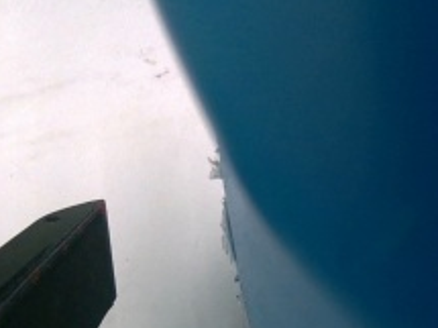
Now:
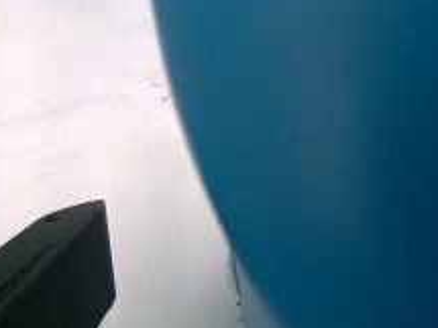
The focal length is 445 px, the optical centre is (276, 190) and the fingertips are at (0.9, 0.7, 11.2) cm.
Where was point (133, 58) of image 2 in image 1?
[125, 34]
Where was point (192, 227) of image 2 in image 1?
[188, 206]
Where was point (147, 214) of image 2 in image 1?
[141, 195]
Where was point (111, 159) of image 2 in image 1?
[104, 139]
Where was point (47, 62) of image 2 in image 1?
[37, 39]
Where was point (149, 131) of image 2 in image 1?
[143, 109]
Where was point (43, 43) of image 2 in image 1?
[32, 20]
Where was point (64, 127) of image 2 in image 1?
[54, 106]
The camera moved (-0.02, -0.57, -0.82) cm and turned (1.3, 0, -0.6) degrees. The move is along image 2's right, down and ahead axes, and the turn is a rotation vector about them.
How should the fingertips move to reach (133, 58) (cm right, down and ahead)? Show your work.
Match in image 1: (125, 34)
Lens distortion: small
Without the rotation = (125, 34) rotated by (-1.3, 0, 0.6) degrees = (128, 44)
Shift in y = 44 - 58 = -14 px
Pixels from centre = 44 - 190 = -146 px
Depth = (focal length * move down - pixels from centre * move ahead) / shift = (445 * (-0.57) - (-146) * (-0.82)) / (-14) = (-253.65 - 119.72) / (-14) = -373.37 / (-14) = 26.7 cm
Right of the camera = (x - centre x) * depth / focal length = (133 - 276) * 26.7 / 445 = -8.6 cm
Down from the camera = (y - centre y) * depth / focal length = (58 - 190) * 26.7 / 445 = -7.9 cm
Offset = (right, down, depth) - fingertips = (-8.6, -7.9, 26.7) - (0.9, 0.7, 11.2) = (-9.5, -8.6, 15.5) cm
Is that point where the fingertips would close? no
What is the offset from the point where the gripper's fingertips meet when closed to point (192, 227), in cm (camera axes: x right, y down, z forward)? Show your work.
Match in image 1: (188, 206)
Lens distortion: small
Without the rotation = (188, 206) rotated by (-1.3, 0, 0.6) degrees = (188, 215)
Shift in y = 215 - 227 = -12 px
Pixels from centre = 215 - 190 = 25 px
Depth = (focal length * move down - pixels from centre * move ahead) / shift = (445 * (-0.57) - 25 * (-0.82)) / (-12) = (-253.65 - (-20.5)) / (-12) = -233.15 / (-12) = 19.4 cm
Right of the camera = (x - centre x) * depth / focal length = (192 - 276) * 19.4 / 445 = -3.7 cm
Down from the camera = (y - centre y) * depth / focal length = (227 - 190) * 19.4 / 445 = 1.6 cm
Offset = (right, down, depth) - fingertips = (-3.7, 1.6, 19.4) - (0.9, 0.7, 11.2) = (-4.6, 0.9, 8.2) cm
Is that point where the fingertips would close? no
